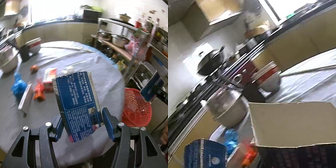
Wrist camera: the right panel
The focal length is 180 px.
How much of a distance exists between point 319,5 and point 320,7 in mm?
120

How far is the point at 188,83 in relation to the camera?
1.696 meters

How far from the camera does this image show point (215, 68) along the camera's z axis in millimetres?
1577

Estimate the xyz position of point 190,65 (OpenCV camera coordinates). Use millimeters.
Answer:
(-648, -200, 1790)

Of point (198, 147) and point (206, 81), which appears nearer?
point (198, 147)

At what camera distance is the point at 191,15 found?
1.797 meters

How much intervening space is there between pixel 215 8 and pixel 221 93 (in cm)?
146.6

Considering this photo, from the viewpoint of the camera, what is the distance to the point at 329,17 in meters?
1.436

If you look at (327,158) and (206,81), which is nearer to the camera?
(327,158)

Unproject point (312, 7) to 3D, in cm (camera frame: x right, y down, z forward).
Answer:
(58.3, -83.8, 173.8)

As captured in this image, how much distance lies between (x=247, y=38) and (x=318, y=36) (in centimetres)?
101.3

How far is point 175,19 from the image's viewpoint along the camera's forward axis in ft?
5.749

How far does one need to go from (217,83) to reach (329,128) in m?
0.715

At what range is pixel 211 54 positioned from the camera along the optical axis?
1.540 meters

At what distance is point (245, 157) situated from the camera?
1.462 feet

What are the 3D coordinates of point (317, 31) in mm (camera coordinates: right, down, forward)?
(577, -503, 1543)

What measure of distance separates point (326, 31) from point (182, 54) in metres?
1.425

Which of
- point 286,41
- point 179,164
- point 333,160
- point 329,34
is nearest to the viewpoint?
point 333,160

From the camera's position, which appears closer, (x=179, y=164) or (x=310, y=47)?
(x=179, y=164)

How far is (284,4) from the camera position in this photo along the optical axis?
7.164 ft

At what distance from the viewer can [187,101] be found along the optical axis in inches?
40.35

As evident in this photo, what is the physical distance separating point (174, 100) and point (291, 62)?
46.88 inches

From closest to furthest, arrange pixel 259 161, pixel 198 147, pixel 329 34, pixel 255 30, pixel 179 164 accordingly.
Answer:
pixel 259 161 → pixel 198 147 → pixel 179 164 → pixel 329 34 → pixel 255 30
